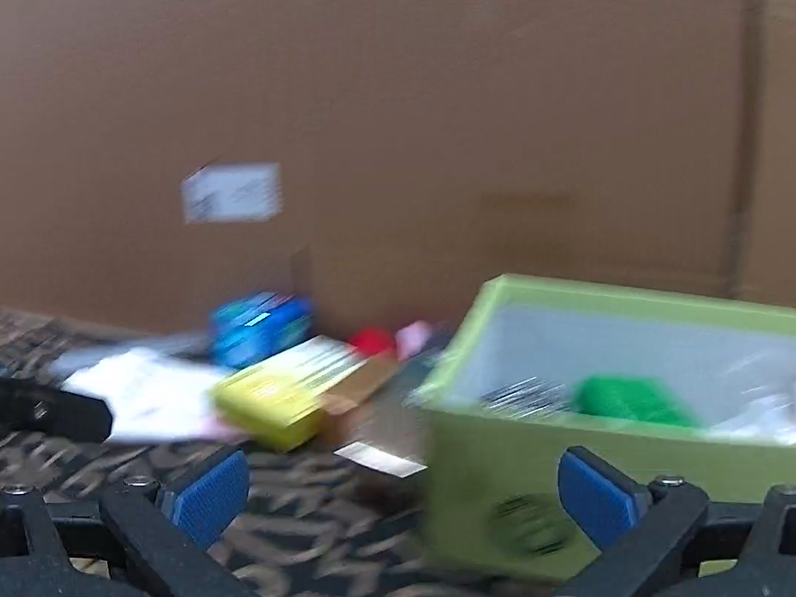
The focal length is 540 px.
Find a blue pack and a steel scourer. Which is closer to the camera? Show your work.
Blue pack: at (258, 329), depth ~ 40.0 cm
Steel scourer: at (521, 396), depth ~ 34.8 cm
Depths: 34.8 < 40.0
Answer: steel scourer
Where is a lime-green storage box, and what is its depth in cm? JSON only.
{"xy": [725, 463], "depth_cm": 17.7}
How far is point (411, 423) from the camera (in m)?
0.291
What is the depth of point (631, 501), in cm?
8.6
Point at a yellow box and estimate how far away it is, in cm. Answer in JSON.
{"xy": [276, 403], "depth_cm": 31.8}
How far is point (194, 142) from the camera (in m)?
0.419
